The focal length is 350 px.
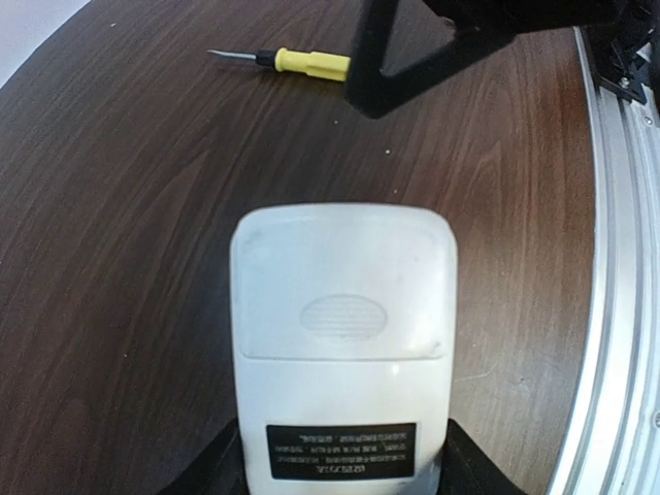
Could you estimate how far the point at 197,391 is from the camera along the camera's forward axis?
16.2 centimetres

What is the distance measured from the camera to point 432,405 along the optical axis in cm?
7.5

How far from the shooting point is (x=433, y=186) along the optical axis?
8.07 inches

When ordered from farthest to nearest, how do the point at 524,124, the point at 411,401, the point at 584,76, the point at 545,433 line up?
the point at 584,76 > the point at 524,124 > the point at 545,433 > the point at 411,401

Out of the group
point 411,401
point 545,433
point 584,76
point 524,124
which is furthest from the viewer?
point 584,76

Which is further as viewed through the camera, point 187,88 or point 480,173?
point 187,88

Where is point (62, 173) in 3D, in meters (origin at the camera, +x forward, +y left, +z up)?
(0.218, 0.229, 0.069)

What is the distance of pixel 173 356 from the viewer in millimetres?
169

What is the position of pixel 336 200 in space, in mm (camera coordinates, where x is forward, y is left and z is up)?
(201, 1, 33)

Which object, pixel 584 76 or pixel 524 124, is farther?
pixel 584 76

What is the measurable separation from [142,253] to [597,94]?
0.408 m

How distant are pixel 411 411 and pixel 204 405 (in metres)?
0.128

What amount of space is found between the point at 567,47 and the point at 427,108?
0.227 metres

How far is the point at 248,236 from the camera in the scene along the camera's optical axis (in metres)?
0.076

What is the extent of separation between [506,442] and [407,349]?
12.9 centimetres

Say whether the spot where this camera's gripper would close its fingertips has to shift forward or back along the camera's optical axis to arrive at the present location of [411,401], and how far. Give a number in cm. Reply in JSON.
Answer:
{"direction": "back", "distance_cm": 1.8}

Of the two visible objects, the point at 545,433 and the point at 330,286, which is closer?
the point at 330,286

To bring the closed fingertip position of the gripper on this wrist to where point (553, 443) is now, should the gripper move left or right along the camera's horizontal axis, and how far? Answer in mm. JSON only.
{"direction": "right", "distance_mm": 117}

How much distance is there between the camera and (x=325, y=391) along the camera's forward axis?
0.247ft

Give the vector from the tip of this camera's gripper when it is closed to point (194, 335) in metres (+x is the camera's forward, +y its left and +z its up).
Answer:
(0.080, 0.079, 0.011)

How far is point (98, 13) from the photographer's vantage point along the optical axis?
0.329 m

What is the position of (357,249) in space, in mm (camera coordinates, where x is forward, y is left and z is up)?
(75, -4, 2)

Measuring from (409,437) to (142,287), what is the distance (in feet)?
0.571

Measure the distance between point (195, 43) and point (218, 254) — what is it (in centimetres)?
22.9

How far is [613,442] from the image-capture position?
0.143 m

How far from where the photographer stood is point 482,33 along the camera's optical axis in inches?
4.23

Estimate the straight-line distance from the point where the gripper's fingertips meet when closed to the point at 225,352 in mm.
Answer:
98
